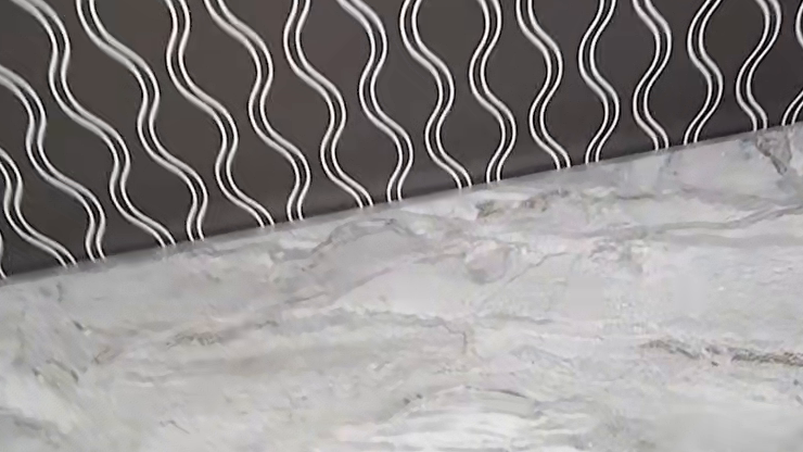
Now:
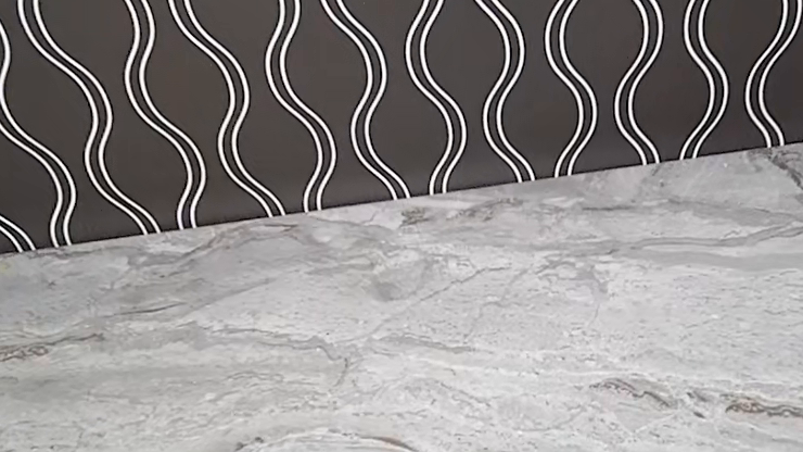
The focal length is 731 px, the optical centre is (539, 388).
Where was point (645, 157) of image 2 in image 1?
[657, 141]
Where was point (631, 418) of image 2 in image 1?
[669, 368]
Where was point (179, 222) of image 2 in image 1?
[288, 214]
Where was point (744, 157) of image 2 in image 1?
[737, 143]
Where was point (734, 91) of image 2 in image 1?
[727, 86]
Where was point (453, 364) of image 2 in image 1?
[541, 334]
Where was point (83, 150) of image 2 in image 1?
[214, 164]
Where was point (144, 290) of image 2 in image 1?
[293, 282]
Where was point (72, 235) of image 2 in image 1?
[203, 229]
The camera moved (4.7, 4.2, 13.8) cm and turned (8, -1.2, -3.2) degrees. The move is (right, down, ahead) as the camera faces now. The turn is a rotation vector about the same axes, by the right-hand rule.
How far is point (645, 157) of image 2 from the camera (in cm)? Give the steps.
Same point in image 1: (657, 141)
Lens distortion: small, but non-square pixels can throw off triangulation
Estimated depth: about 47.0 cm
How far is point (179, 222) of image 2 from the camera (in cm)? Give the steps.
Same point in image 1: (288, 214)
Lens distortion: small, but non-square pixels can throw off triangulation
Estimated depth: about 47.0 cm
